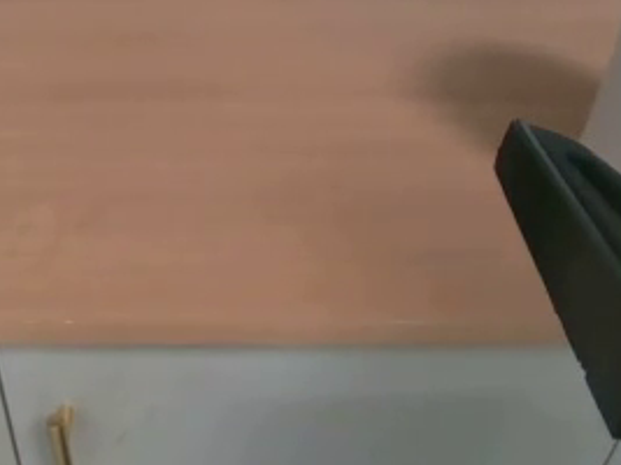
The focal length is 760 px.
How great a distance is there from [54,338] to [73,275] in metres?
0.048

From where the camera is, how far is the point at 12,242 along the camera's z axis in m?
0.447

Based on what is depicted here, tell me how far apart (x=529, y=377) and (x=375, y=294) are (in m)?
0.106

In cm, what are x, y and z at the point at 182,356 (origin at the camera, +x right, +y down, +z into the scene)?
(-7.2, 6.9, 42.2)

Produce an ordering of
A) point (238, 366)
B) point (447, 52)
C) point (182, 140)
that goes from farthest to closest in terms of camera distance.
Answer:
point (447, 52)
point (182, 140)
point (238, 366)

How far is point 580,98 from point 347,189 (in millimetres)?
240

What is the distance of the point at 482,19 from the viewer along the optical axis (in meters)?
0.761

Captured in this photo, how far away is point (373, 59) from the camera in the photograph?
67.8 cm

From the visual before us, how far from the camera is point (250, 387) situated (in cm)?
44.9

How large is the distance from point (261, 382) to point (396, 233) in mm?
127

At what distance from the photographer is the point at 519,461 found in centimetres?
54.5

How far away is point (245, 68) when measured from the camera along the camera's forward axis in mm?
648

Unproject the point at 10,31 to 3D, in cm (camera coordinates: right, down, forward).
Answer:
(-28.3, -19.1, 67.2)

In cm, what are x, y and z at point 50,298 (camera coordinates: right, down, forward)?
(-14.8, 3.8, 41.5)

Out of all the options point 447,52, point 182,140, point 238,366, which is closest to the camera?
point 238,366

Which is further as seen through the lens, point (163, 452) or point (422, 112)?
point (422, 112)

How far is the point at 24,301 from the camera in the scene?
411 millimetres

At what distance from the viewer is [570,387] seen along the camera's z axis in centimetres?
49.1

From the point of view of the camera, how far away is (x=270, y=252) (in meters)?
0.467

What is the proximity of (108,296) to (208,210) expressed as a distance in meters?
0.099

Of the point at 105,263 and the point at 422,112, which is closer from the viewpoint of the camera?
the point at 105,263

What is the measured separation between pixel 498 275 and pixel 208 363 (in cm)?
17.8
